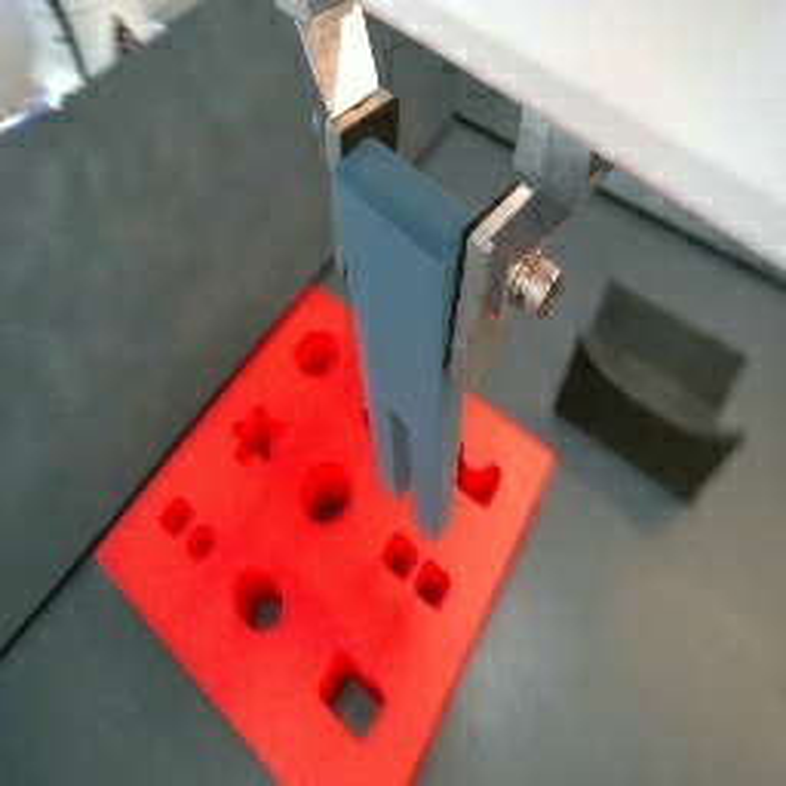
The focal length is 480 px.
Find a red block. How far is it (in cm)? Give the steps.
Position in the image: (268, 554)
Edges: (182, 445), (468, 653)
Apparent span = √((468 - 182)² + (653 - 445)²) = 354 px
True span ≈ 22.9 cm
Distance from the camera = focal length × true span / apparent span = 480 × 22.9 / 354 = 31.1 cm
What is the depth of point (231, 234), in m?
0.439
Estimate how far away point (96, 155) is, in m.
0.376
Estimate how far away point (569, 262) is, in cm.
49.5
